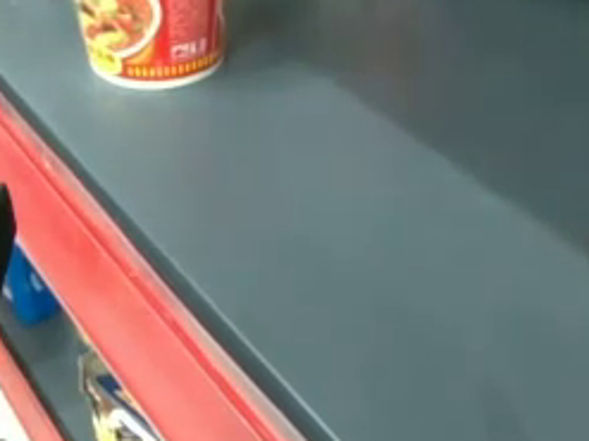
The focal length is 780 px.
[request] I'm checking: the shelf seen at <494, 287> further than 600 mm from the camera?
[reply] no
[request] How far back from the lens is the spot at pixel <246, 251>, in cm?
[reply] roughly 30.3 cm
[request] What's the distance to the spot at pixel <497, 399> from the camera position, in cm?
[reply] roughly 25.8 cm
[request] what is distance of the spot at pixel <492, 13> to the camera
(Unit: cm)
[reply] roughly 43.6 cm
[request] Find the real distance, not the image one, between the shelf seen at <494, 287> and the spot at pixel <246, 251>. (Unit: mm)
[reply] roughly 94 mm
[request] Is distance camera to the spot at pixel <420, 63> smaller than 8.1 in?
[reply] no
